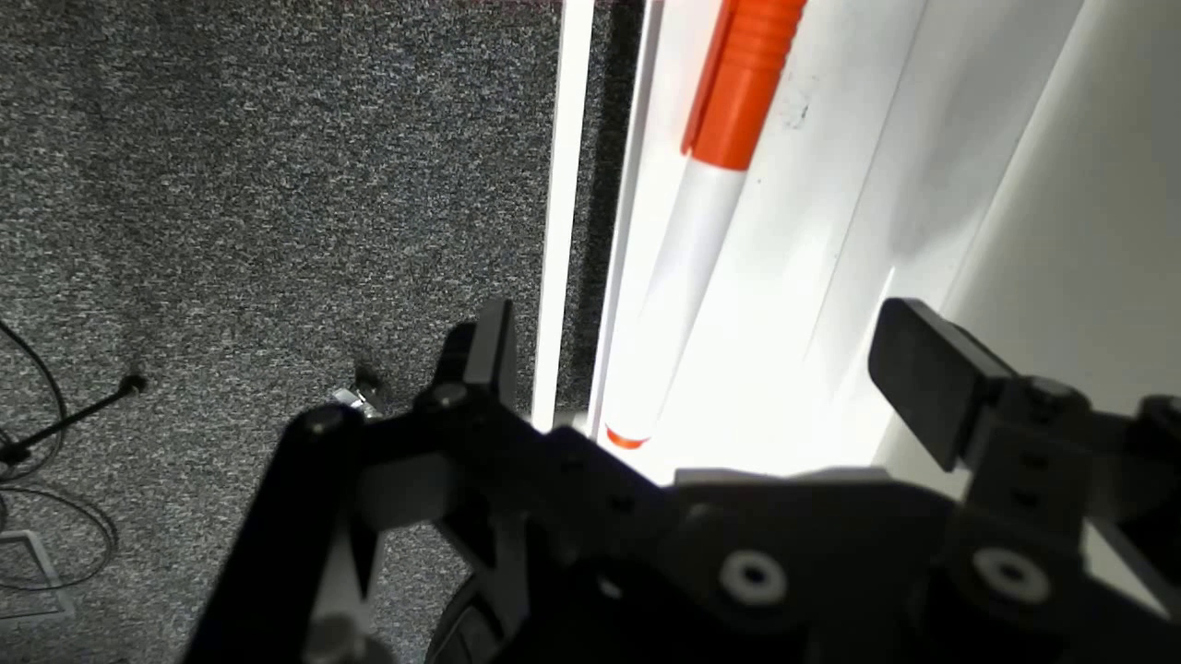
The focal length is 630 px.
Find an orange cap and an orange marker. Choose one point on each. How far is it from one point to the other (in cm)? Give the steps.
Orange cap: pixel (715, 116), depth ~ 15.5 cm
Orange marker: pixel (744, 72), depth ~ 14.9 cm
Gap in the image plane ~ 1.0 cm
Depth gap = 15.5 - 14.9 = 0.6 cm
Distance = sqrt(gap in the image plane**2 + depth gap**2) = sqrt(1.0**2 + 0.6**2) = 1.2 cm
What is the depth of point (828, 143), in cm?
17.3
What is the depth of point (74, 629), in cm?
109.3
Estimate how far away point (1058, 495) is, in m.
0.087
